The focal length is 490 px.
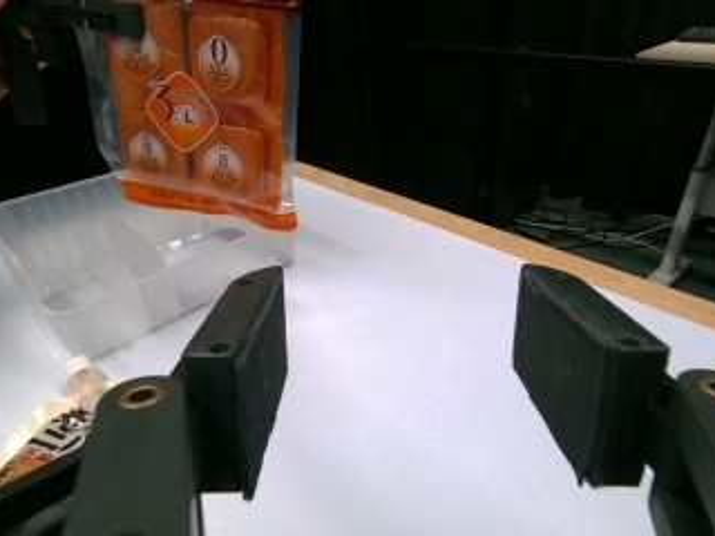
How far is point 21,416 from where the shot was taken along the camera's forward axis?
0.321 metres

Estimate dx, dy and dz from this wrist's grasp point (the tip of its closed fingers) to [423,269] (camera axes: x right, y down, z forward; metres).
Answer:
(0.053, -0.005, 0.352)

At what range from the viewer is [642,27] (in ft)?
5.587

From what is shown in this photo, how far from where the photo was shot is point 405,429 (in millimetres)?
299

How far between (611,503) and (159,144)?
15.52 inches

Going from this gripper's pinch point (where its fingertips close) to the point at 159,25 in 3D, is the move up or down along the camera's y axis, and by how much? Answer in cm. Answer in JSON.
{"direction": "up", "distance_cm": 18.4}

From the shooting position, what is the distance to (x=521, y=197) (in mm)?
1982

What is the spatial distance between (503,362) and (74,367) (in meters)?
0.299

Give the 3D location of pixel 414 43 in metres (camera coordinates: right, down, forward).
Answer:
(0.153, -0.601, 1.294)

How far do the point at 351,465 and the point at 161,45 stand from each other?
0.324 m

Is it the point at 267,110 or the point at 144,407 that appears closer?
the point at 144,407

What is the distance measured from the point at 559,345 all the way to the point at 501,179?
1.728 metres

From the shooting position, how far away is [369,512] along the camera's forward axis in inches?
9.99

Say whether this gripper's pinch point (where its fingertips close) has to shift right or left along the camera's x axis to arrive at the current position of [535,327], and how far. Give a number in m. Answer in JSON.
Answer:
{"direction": "right", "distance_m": 0.023}

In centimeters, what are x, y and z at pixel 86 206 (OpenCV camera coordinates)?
(-24.9, -5.6, 44.6)

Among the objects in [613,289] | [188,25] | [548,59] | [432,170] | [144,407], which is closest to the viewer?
[144,407]

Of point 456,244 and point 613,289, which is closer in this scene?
point 613,289

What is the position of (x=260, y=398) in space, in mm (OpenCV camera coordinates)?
(-16, 22, 81)

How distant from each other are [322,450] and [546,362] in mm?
231

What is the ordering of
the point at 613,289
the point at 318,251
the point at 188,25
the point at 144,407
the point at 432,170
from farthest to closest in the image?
1. the point at 432,170
2. the point at 318,251
3. the point at 613,289
4. the point at 188,25
5. the point at 144,407

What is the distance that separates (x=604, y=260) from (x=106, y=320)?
5.744ft

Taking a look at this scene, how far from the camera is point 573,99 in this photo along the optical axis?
1.957 m

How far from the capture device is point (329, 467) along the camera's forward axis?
0.914ft

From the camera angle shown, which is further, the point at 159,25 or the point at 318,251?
the point at 318,251

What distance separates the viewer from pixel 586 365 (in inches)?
2.82

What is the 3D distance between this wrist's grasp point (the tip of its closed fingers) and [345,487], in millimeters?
193

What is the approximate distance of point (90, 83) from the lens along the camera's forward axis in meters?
0.392
